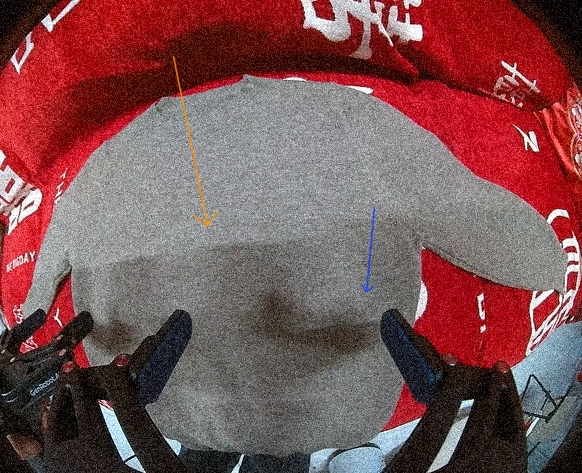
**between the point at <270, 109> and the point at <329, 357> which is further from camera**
The point at <270, 109>

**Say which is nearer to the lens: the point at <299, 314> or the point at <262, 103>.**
The point at <299, 314>

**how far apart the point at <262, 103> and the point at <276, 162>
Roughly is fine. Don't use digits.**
Eighty-eight millimetres

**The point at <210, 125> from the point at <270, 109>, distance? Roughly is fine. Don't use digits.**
Seventy-two millimetres

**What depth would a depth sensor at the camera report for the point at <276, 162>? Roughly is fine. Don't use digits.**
Two hundred seven millimetres

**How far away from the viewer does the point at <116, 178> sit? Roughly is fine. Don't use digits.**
Two hundred twenty-two millimetres

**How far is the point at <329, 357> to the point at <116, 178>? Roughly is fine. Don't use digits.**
Three hundred twenty-three millimetres

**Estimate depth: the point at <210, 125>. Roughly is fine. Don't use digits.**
Two hundred twenty-two millimetres

